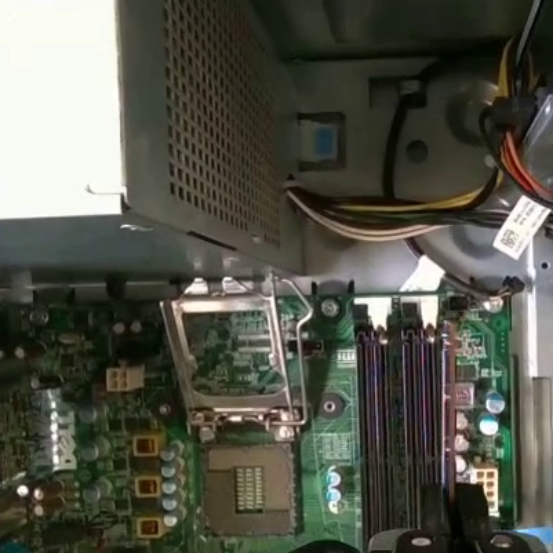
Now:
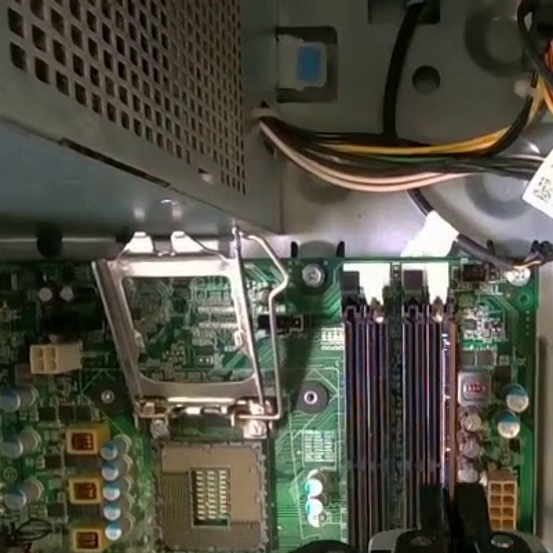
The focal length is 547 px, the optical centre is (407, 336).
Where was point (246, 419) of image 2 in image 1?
[277, 425]
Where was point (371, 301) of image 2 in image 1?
[377, 327]
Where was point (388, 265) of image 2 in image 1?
[390, 298]
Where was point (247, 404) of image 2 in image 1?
[279, 413]
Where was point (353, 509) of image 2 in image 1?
[366, 497]
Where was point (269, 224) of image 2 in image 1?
[295, 268]
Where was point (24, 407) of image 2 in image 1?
[98, 419]
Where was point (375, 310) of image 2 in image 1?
[381, 335]
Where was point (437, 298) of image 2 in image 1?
[429, 324]
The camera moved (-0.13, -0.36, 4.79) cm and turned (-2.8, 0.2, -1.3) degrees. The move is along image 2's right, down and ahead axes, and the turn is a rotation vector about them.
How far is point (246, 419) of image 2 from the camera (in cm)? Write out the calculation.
Match in image 1: (277, 425)
Lens distortion: small
With the camera's turn undone = (277, 425) rotated by (2.8, -0.2, 1.3) degrees = (274, 395)
Disparity in x = 274 - 246 = 28 px
Pixels from centre = 274 - 407 = -133 px
Depth = (focal length * move right - pixels from centre * move ahead) / disparity = (547 * (-0.13) - (-133) * 4.79) / 28 = (-71.11 - (-637.07)) / 28 = 565.96 / 28 = 20.2 cm
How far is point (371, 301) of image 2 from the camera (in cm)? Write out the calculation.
Match in image 1: (377, 327)
Lens distortion: small
With the camera's turn undone = (377, 327) rotated by (2.8, -0.2, 1.3) degrees = (376, 300)
Disparity in x = 376 - 371 = 5 px, too small to triangulate
Depth by eye ~ 18.3 cm
